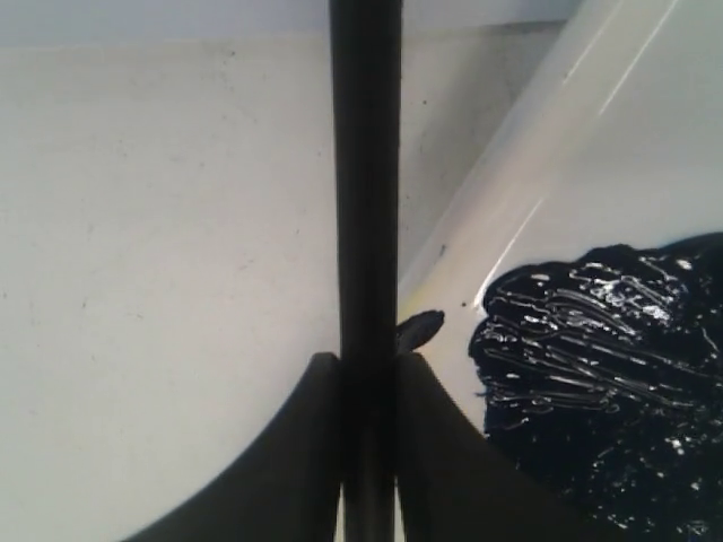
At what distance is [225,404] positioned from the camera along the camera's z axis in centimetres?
17.4

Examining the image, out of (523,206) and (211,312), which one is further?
(211,312)

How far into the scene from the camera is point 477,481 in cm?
7.2

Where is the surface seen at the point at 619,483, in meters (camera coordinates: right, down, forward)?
(0.075, 0.069, 0.162)

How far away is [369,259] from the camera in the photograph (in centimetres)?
9.6

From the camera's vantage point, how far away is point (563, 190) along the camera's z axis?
13.3 cm

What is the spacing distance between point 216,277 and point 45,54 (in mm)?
69

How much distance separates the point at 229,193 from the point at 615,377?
0.371 feet

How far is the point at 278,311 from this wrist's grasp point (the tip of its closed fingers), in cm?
4.8

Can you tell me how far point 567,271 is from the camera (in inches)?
5.52

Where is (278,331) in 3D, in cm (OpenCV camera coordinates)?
(-2.4, 2.5, 16.1)

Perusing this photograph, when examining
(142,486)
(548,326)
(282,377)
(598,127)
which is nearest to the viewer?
(598,127)

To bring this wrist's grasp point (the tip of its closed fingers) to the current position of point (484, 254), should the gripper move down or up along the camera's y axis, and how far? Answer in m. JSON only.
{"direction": "up", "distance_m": 0.030}

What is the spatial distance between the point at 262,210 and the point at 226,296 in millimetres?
29

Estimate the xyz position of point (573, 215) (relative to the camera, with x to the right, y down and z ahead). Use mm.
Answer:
(51, -7, 134)

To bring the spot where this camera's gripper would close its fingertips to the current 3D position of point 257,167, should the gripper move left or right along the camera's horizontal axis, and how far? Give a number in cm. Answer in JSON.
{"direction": "left", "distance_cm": 2.8}

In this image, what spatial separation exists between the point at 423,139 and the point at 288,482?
8.7 cm

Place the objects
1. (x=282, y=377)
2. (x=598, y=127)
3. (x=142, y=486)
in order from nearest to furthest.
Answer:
1. (x=598, y=127)
2. (x=282, y=377)
3. (x=142, y=486)

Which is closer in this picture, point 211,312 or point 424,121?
point 424,121

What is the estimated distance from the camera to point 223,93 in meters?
0.136

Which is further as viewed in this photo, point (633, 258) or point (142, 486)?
point (142, 486)

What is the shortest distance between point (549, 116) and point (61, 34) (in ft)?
0.385

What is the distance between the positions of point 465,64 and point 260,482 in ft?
0.316

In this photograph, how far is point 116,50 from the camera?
13.5 cm

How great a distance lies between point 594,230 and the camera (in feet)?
0.443

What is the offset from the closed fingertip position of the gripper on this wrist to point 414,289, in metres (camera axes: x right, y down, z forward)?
(0.013, -0.020, 0.026)

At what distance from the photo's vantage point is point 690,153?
125mm
